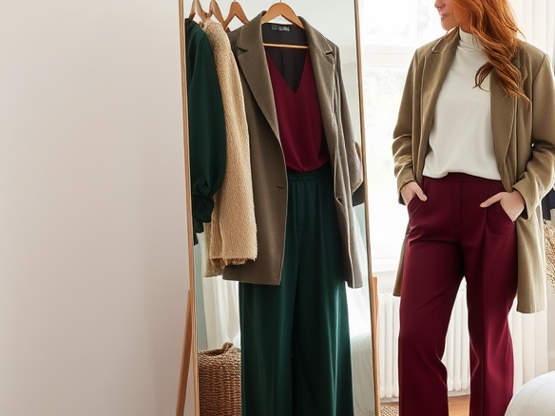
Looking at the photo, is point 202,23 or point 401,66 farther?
point 401,66

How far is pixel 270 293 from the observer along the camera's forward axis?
111 inches

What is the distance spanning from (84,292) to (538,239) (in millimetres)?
1480

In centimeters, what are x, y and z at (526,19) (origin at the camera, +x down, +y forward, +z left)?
(-78, 369, -103)

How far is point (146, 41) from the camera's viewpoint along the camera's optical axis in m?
3.07

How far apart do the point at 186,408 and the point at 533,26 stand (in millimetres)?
2071

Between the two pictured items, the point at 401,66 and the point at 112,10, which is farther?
the point at 401,66

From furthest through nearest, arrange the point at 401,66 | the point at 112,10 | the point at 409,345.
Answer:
1. the point at 401,66
2. the point at 112,10
3. the point at 409,345

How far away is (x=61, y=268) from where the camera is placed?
304 cm

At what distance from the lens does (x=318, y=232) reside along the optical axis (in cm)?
287

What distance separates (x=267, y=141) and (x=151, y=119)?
49 cm

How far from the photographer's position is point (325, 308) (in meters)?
2.88

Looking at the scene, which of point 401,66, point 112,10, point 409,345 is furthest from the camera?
point 401,66

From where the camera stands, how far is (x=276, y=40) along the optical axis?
2862 mm

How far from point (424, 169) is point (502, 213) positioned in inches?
10.1

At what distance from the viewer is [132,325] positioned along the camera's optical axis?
3123mm

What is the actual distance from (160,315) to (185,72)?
862 mm

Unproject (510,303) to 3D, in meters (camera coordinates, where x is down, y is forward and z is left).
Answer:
(0.28, 2.63, -0.68)

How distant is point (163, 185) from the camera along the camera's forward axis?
3119 mm

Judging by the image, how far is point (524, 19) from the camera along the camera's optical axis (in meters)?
3.69

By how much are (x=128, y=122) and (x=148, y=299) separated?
602mm

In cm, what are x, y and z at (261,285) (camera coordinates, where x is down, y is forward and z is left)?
(24, 283, 5)

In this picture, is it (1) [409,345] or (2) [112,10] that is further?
(2) [112,10]
